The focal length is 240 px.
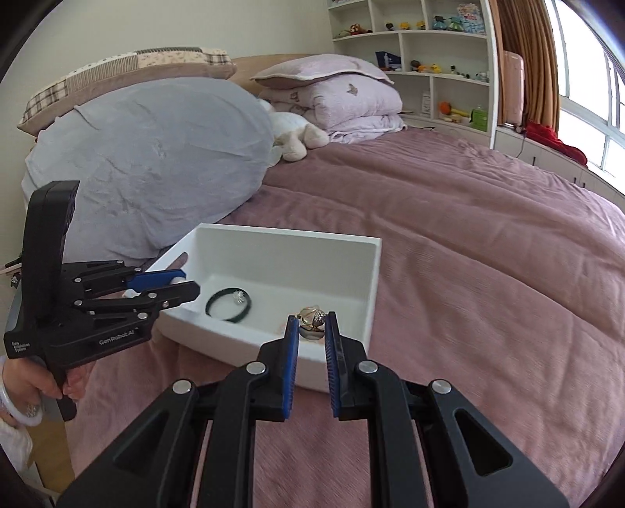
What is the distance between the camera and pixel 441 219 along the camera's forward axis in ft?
1.38

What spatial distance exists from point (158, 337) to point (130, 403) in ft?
0.38

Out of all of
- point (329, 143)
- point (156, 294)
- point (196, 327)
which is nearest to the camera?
point (156, 294)

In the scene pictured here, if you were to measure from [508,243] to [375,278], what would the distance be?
317 mm

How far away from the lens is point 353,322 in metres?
0.32

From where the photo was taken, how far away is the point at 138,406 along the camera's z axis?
0.21 metres

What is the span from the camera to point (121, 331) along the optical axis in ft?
0.35

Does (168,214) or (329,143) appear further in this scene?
(329,143)

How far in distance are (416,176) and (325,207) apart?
0.857ft

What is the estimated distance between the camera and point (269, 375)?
7.6cm

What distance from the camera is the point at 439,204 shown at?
45.2 cm

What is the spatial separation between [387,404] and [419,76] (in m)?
1.63

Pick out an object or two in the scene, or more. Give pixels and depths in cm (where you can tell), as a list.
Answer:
- plush toy (293, 137): 78.7 cm
- bangle (229, 307)
- box (375, 274): 24.4 cm
- pink blanket (488, 254): 33.5 cm
- pale stone (308, 320)

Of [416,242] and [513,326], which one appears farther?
[416,242]

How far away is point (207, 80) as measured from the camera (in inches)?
16.47

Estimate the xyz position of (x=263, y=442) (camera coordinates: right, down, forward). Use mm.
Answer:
(-49, 183, 184)

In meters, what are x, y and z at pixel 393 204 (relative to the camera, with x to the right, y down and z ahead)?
(0.173, -0.118, 0.485)

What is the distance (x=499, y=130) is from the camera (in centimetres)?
106.0
